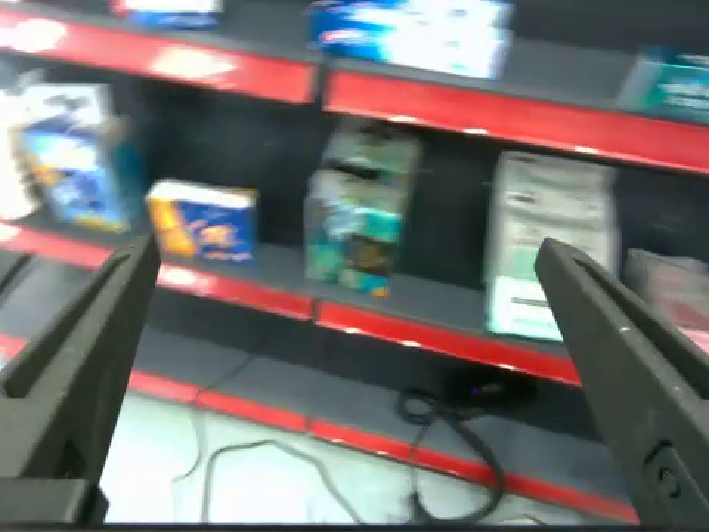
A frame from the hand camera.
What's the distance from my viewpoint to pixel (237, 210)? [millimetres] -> 718 millimetres.
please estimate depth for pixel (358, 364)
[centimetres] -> It's roughly 110.3 centimetres from the lens.
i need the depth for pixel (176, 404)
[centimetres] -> 107.9 centimetres, roughly.
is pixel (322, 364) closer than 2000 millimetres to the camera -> yes
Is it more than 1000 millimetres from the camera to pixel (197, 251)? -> no
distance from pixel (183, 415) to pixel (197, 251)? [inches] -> That's roughly 18.5 inches.
